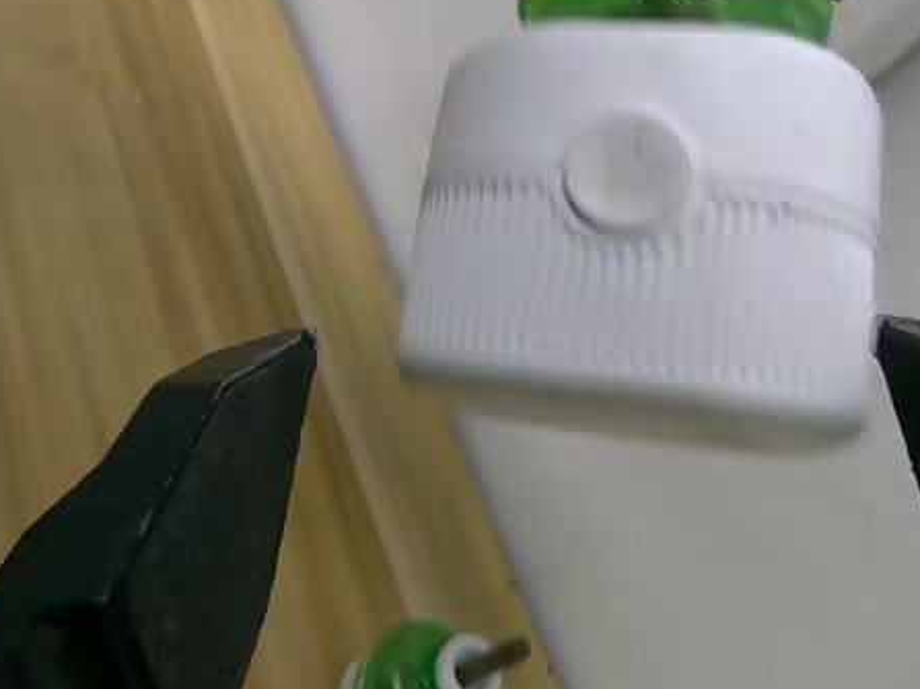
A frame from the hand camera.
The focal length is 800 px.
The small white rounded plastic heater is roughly 52 mm across.
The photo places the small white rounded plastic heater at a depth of 81 mm.
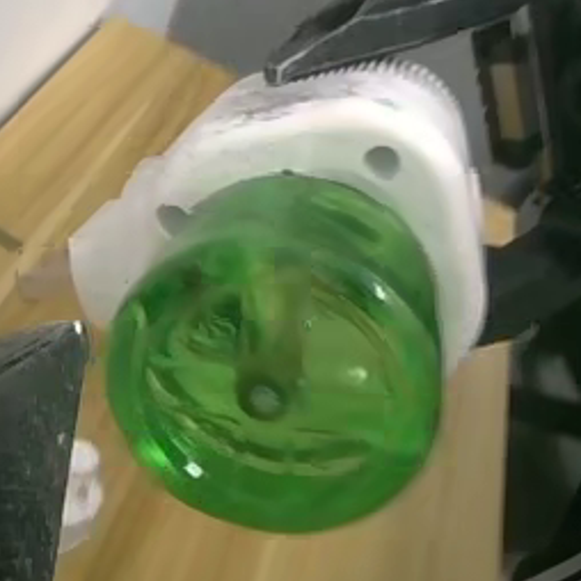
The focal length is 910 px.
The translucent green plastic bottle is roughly 44 mm across.
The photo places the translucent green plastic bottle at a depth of 117 mm.
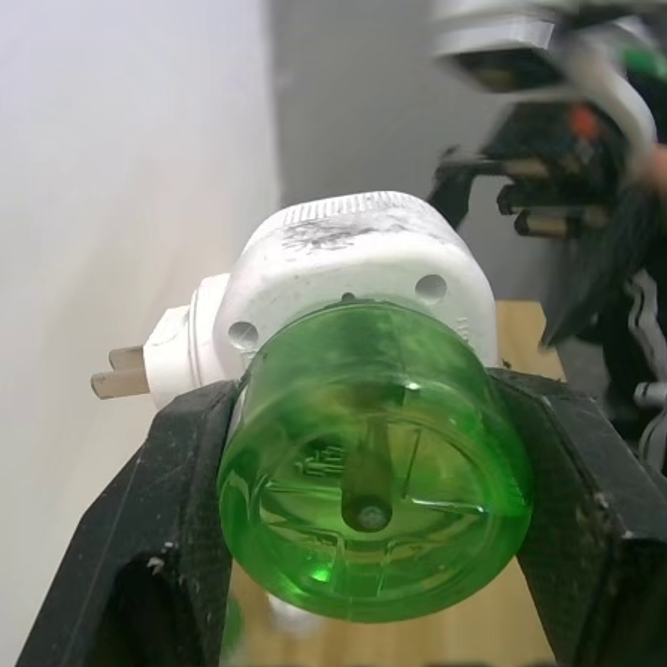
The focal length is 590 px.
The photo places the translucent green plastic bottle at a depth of 77 mm.
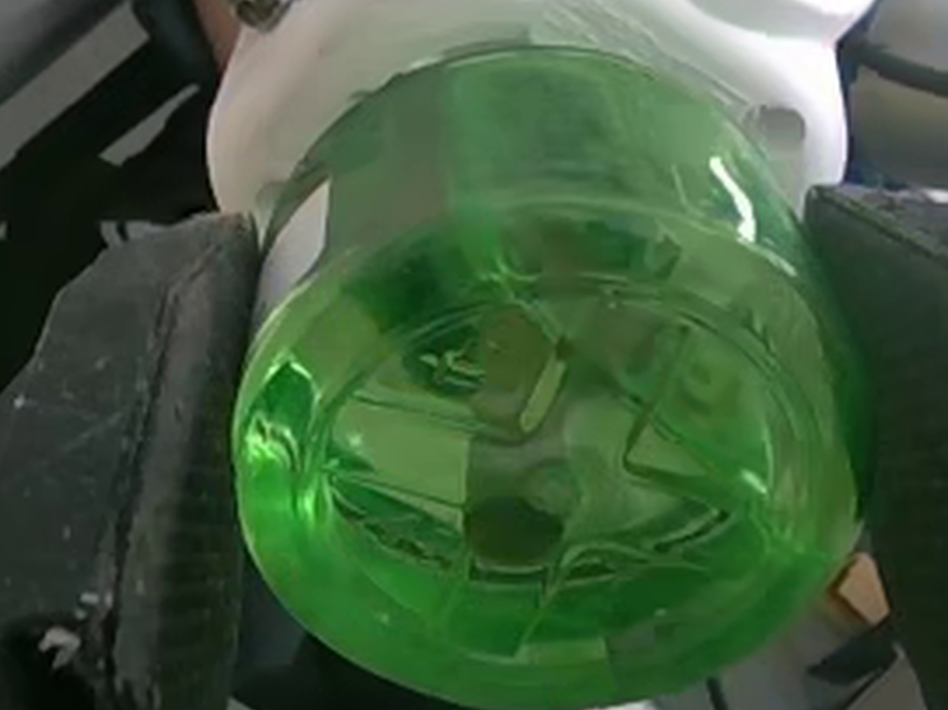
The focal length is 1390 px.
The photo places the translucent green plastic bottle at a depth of 89 mm.
